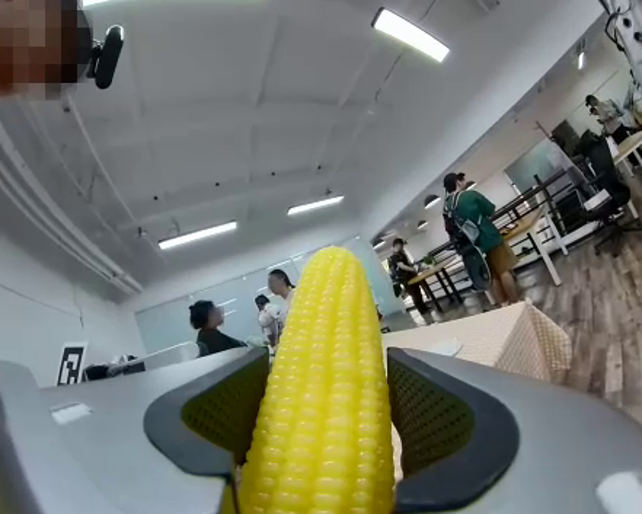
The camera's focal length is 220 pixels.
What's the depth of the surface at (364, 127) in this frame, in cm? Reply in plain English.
Measured from the camera, the surface at (364, 127) is 384.1 centimetres away.
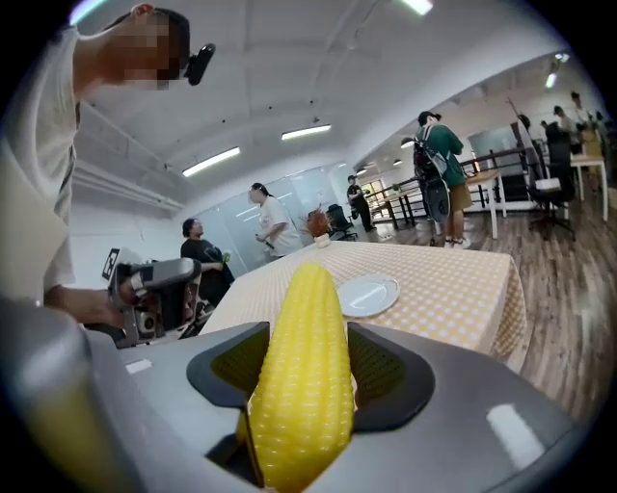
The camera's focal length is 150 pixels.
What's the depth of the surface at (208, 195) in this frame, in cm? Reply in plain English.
Measured from the camera, the surface at (208, 195) is 328.8 centimetres away.
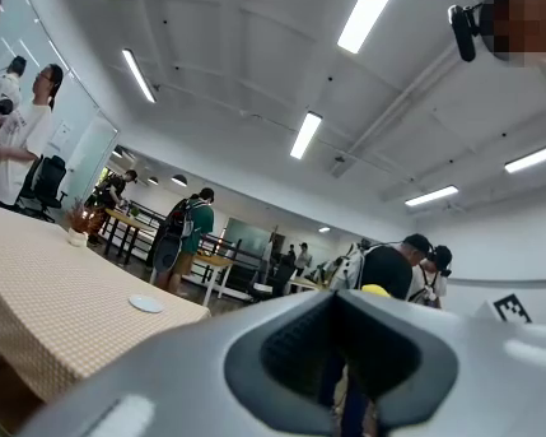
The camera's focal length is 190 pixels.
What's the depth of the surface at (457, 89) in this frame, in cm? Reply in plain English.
Measured from the camera, the surface at (457, 89) is 131.8 centimetres away.
